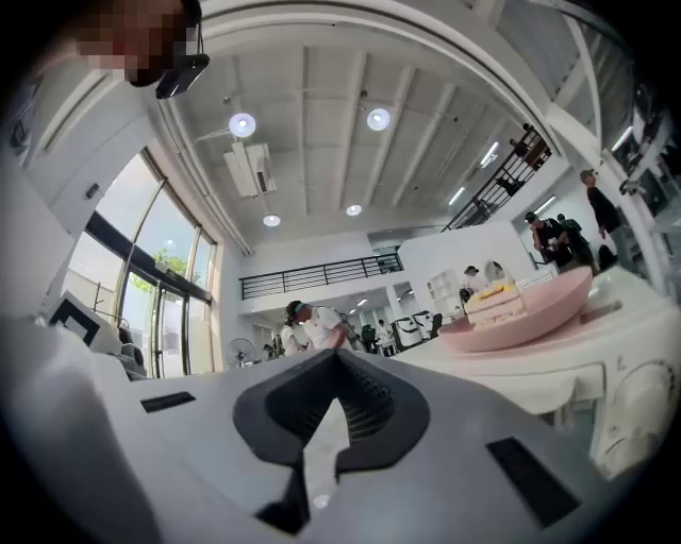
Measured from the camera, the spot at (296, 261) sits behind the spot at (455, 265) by 2.09 meters.
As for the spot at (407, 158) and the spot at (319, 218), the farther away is the spot at (319, 218).
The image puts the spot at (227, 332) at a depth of 3.59 meters.
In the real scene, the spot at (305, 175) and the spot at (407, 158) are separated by 3.35 meters, point to point.
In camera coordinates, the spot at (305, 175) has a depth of 4.60 meters.
